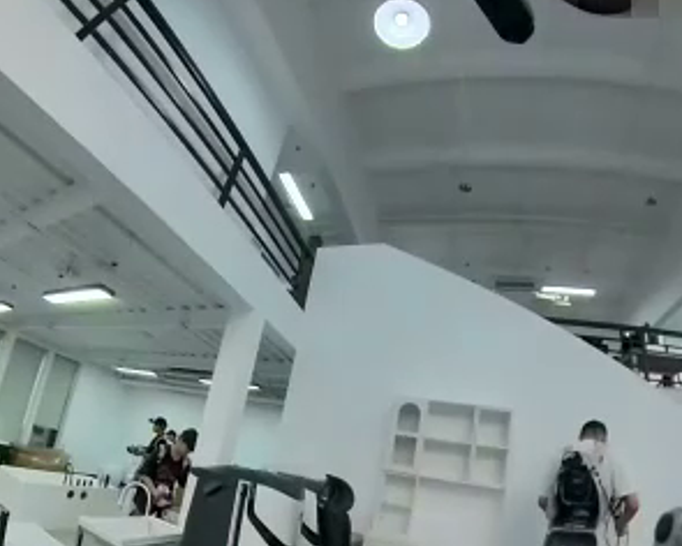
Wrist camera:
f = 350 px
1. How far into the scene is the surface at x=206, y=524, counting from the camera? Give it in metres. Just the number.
1.501
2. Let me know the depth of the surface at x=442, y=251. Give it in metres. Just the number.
7.023
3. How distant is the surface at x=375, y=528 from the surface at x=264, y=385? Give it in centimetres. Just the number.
315.0
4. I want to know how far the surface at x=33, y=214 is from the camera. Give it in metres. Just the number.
2.039
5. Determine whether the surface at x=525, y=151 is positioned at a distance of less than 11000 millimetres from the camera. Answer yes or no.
Yes.
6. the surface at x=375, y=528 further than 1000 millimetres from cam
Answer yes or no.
Yes.
